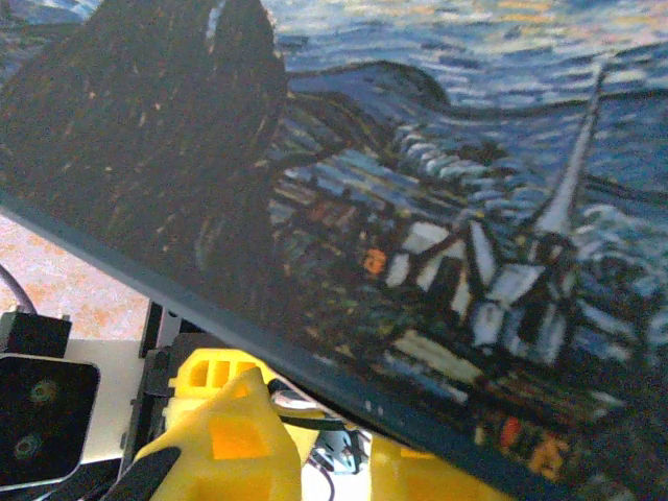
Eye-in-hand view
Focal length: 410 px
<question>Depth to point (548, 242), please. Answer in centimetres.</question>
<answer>~6.2 cm</answer>
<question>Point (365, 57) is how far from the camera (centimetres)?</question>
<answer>~7.8 cm</answer>
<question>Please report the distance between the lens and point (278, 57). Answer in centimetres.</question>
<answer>~8.3 cm</answer>
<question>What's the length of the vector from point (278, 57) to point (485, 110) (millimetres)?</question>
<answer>~42 mm</answer>
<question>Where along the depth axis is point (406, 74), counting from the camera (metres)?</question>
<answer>~0.075 m</answer>
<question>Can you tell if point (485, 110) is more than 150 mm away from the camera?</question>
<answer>No</answer>
